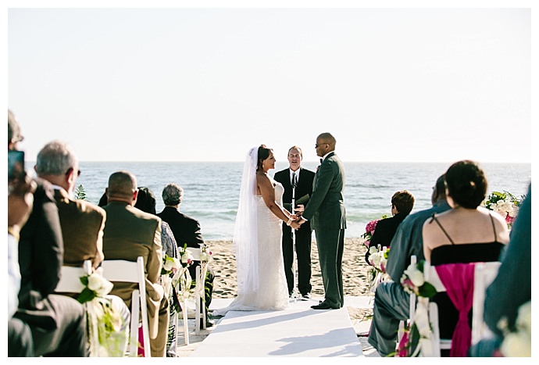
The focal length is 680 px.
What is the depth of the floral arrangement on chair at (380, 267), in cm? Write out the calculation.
Endpoints: (375, 247), (373, 293)
Physical size ≈ 38.4 cm
Size in the image = √((375 - 373)² + (293 - 247)²) = 46 px
Distance from the camera = focal length · physical size / size in the image = 680 · 38.4 / 46 = 567.7 cm
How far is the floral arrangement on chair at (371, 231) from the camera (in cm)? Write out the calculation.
Endpoints: (384, 214), (363, 245)
Physical size ≈ 35.5 cm
Size in the image = √((384 - 363)² + (245 - 214)²) = 37 px
Distance from the camera = focal length · physical size / size in the image = 680 · 35.5 / 37 = 652.4 cm
